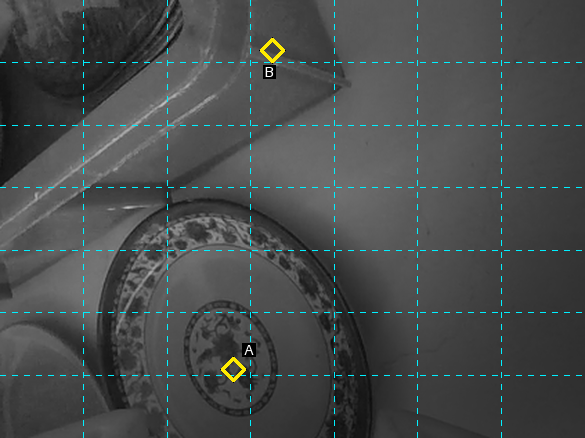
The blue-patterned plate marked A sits 6.2 in from the gripper's fingertips.
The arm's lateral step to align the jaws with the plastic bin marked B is 0.1 in to the right.
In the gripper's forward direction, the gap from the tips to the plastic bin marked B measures 3.5 in.
